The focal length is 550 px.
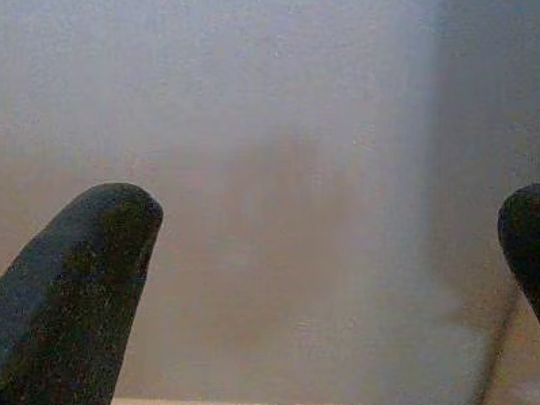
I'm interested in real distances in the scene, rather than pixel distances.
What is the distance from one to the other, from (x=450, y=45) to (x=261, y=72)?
12.2 centimetres

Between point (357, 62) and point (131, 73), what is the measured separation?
15.2 centimetres

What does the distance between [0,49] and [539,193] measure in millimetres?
366

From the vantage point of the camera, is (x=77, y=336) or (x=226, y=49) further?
(x=226, y=49)

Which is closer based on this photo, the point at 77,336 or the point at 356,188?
the point at 77,336

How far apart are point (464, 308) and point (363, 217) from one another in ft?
0.498

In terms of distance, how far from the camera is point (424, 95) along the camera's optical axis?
36.2cm

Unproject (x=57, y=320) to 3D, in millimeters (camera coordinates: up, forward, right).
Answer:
(-14, 67, -25)

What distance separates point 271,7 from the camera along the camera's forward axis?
328 millimetres

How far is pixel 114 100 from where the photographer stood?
1.263 ft

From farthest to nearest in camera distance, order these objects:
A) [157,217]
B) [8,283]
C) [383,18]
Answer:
[383,18]
[157,217]
[8,283]

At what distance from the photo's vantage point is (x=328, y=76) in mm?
359

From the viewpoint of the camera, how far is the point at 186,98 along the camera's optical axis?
37.9cm

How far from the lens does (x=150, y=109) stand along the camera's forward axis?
1.270ft

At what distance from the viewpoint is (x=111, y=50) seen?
1.173 feet

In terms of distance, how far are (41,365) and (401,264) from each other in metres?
0.441

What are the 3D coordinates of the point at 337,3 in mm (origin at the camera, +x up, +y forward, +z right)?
(120, 322, 41)

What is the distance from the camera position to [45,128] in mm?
407

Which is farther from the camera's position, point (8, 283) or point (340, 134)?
point (340, 134)

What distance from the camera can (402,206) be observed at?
43.4cm

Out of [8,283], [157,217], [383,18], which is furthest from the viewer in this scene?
[383,18]

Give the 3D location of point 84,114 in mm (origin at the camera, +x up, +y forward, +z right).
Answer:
(63, 395, -133)

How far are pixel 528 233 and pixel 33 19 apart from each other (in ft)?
1.122
